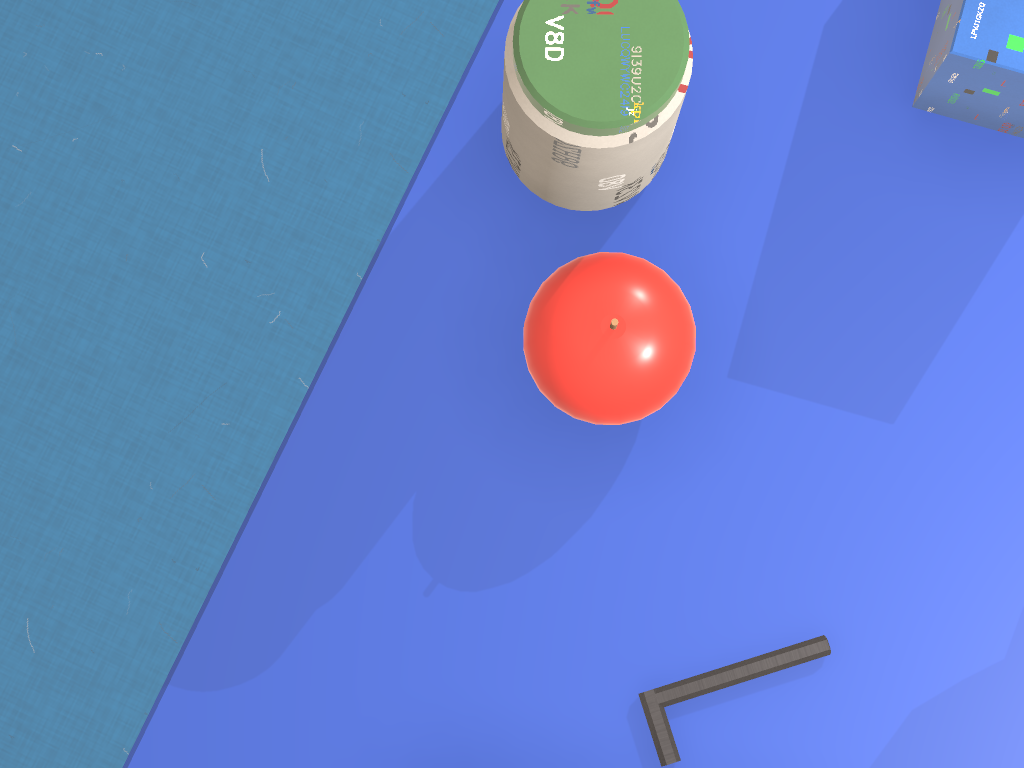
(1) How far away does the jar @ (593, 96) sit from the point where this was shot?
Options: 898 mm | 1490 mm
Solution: 898 mm
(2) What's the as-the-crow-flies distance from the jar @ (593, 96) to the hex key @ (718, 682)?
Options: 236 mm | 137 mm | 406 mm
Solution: 236 mm
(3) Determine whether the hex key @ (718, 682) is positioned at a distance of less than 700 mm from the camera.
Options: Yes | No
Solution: No
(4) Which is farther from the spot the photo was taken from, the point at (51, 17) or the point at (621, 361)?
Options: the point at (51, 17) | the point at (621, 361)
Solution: the point at (51, 17)
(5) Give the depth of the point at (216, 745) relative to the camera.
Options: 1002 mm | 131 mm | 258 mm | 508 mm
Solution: 1002 mm
